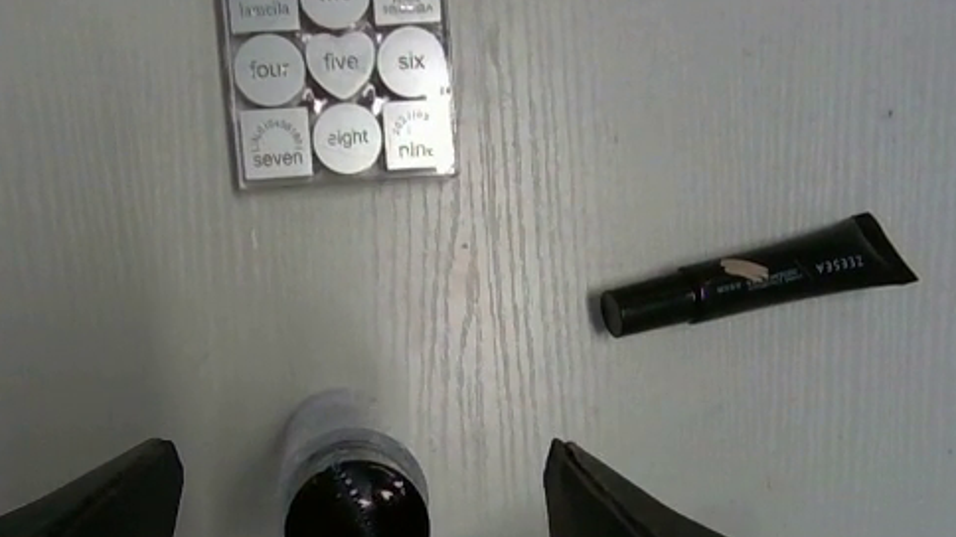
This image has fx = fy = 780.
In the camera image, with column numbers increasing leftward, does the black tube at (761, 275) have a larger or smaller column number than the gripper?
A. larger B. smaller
B
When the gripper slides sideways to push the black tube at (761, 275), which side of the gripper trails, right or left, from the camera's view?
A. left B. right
A
